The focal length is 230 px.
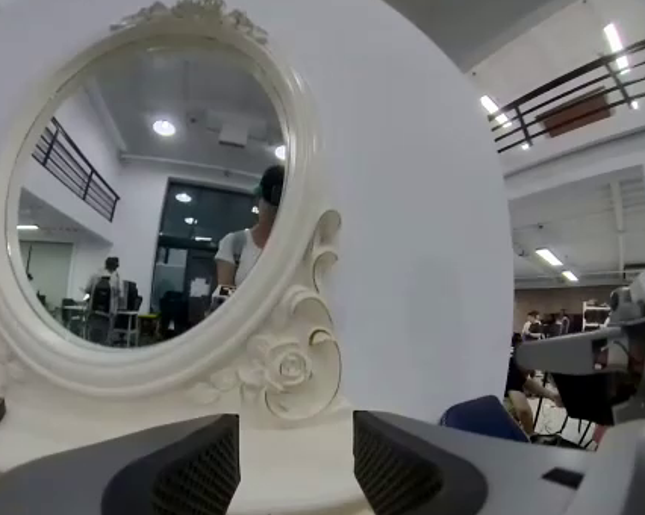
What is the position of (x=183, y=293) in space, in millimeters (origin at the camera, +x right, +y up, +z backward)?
(-199, -47, -291)

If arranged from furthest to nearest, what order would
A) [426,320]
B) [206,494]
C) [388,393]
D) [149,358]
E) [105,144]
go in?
1. [426,320]
2. [388,393]
3. [105,144]
4. [149,358]
5. [206,494]

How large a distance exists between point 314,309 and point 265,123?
323 millimetres

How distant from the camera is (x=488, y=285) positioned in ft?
1.983

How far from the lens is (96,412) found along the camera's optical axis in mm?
159

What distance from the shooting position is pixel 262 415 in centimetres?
25.4

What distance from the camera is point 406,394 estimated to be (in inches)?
16.07

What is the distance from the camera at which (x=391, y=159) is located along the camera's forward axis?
1.601 ft

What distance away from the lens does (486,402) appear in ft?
1.665

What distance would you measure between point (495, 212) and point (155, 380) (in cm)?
97.2

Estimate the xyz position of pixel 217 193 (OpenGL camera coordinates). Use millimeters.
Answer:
(-164, 107, -340)

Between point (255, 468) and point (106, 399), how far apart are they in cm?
20.0

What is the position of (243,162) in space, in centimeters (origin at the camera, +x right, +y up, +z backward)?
(-12.4, 15.6, -35.0)

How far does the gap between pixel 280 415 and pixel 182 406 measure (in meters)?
0.133

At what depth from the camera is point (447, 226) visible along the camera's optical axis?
0.543m

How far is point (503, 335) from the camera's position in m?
0.623

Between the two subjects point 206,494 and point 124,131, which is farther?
point 124,131

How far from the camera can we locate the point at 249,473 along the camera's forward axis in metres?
0.164

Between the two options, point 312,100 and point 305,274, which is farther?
point 312,100

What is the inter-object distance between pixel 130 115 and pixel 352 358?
57.0cm

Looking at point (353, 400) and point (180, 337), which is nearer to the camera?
point (180, 337)

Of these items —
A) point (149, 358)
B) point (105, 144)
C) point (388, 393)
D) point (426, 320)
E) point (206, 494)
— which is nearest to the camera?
point (206, 494)

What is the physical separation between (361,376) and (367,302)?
0.134 m
